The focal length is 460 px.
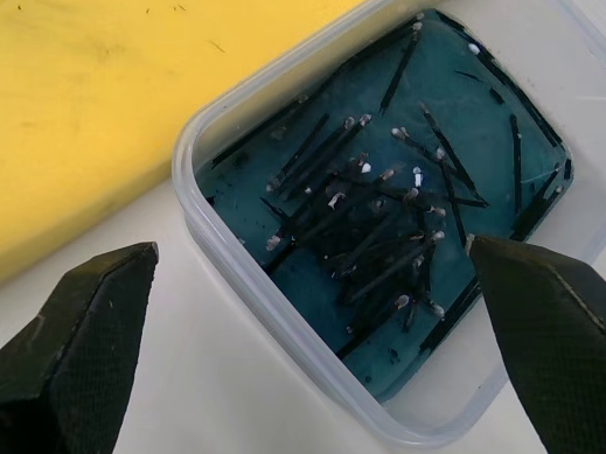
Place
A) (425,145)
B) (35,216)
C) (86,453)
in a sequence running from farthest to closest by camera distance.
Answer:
1. (425,145)
2. (35,216)
3. (86,453)

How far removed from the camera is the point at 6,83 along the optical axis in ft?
0.606

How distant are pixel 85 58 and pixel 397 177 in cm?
16.0

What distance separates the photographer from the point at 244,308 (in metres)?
0.207

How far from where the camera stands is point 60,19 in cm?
19.9

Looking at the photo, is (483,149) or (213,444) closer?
(213,444)

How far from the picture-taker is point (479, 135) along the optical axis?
263mm

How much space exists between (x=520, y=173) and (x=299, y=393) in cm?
17.5

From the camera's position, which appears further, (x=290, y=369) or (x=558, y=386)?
(x=290, y=369)

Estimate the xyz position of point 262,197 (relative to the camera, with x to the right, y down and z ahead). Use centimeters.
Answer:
(-1.9, -1.3, 20.9)

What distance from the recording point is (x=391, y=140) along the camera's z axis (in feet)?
0.782

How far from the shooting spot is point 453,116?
0.258 metres

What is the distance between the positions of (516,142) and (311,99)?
130mm

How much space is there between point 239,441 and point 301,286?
0.071 m

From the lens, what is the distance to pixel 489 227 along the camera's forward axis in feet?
0.829

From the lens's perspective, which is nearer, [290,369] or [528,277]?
[528,277]

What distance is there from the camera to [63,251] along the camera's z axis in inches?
7.56

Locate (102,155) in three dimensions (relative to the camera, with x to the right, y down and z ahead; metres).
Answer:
(-0.087, -0.031, 0.193)

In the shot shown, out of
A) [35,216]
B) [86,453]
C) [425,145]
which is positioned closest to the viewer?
[86,453]

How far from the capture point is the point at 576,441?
72 millimetres

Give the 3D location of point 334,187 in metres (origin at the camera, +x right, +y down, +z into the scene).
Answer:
(0.015, -0.018, 0.219)

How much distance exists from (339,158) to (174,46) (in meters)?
0.096

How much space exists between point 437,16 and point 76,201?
0.223m
